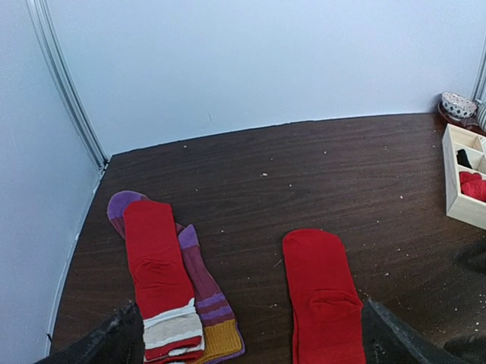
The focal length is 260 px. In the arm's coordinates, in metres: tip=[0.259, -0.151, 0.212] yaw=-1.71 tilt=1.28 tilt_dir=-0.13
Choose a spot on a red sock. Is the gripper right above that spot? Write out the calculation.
Red sock: at (326, 303)
Going straight down, the gripper lands: below the image
Gap right in the image ≈ 0.075 m
Gap up in the image ≈ 0.078 m
Image right, in the arm's axes = (cos(yaw), sin(yaw)) = (cos(-1.71), sin(-1.71)) = (-0.139, -0.990)
Image up, in the arm's axes = (-sin(yaw), cos(yaw)) = (0.990, -0.139)
Move = gap right * image right + gap up * image up = 0.075 * (-0.139, -0.990) + 0.078 * (0.990, -0.139) = (0.067, -0.085) m
Goal = tip + move = (0.259, -0.151) + (0.067, -0.085) = (0.326, -0.236) m
Distance to move = sqrt(0.067^2 + (-0.085)^2) = 0.108 m
Lined up (within 0.02 m)? 0.108 >= 0.02, so no
